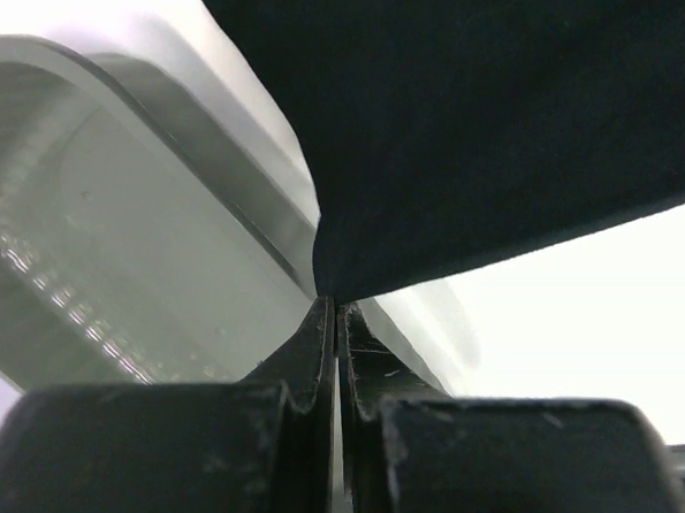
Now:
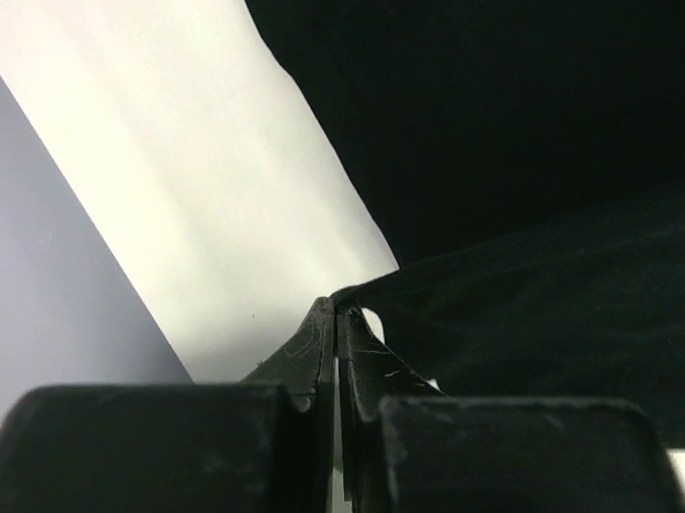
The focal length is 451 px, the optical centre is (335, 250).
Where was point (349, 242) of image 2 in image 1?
out of view
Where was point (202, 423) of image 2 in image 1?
on the gripper
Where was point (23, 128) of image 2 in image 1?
out of view
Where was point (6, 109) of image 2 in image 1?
out of view
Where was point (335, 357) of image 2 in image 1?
on the gripper
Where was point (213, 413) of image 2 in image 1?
on the gripper
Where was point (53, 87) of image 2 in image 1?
out of view
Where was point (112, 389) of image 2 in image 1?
on the gripper
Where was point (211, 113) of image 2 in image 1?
out of view
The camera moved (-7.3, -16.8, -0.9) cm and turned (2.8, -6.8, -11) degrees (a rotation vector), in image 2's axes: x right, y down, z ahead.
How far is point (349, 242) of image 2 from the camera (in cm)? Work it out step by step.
Same point in image 1: out of view, so can't triangulate
Depth ≈ 20.4 cm
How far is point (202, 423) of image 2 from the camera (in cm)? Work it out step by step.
Same point in image 1: it moves with the camera, so can't triangulate
Depth ≈ 3.2 cm
